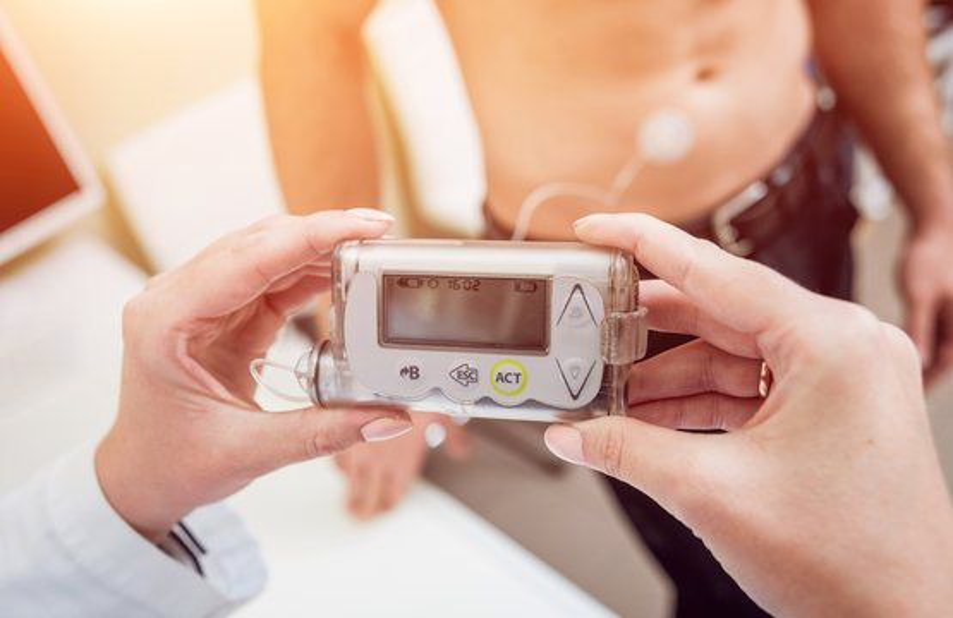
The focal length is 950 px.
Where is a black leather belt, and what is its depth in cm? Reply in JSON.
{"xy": [773, 189], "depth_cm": 70.9}
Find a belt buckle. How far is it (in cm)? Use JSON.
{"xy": [730, 215], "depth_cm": 69.7}
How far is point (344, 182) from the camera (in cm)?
72.5
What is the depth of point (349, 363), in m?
0.495
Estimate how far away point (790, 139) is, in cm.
74.6
